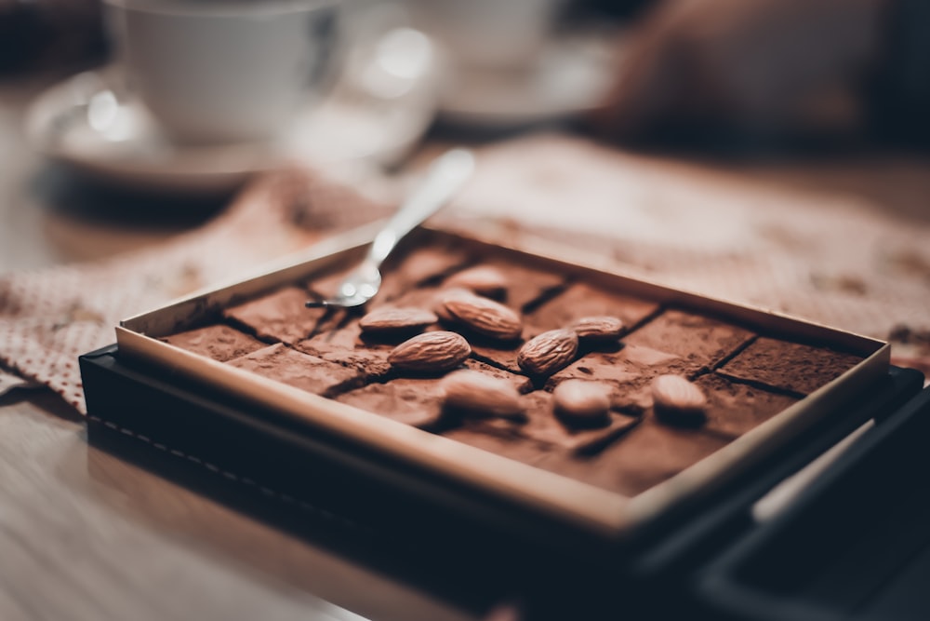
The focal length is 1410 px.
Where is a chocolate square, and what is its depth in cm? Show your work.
Location: (639, 457)
Edge pixels: (538, 466), (728, 440)
Span in the image = √((728 - 538)² + (466 - 440)²) = 192 px
Physical span ≈ 4.0 cm
Distance = focal length × physical span / span in the image = 1410 × 4.0 / 192 = 29.4 cm
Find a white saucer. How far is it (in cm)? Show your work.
Location: (311, 138)
Edge pixels: (34, 146), (433, 104)
Span in the image = √((433 - 34)² + (146 - 104)²) = 401 px
Physical span ≈ 15.8 cm
Distance = focal length × physical span / span in the image = 1410 × 15.8 / 401 = 55.6 cm
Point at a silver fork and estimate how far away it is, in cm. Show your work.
Location: (401, 225)
Edge pixels: (319, 307), (468, 151)
Span in the image = √((468 - 319)² + (307 - 151)²) = 216 px
Physical span ≈ 6.3 cm
Distance = focal length × physical span / span in the image = 1410 × 6.3 / 216 = 41.1 cm
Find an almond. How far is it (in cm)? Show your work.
Location: (481, 394)
Edge pixels: (440, 383), (522, 406)
Span in the image = √((522 - 440)² + (406 - 383)²) = 85 px
Physical span ≈ 1.9 cm
Distance = focal length × physical span / span in the image = 1410 × 1.9 / 85 = 31.5 cm
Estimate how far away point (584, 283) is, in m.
0.37
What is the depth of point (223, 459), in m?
0.32
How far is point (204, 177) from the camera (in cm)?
49.7
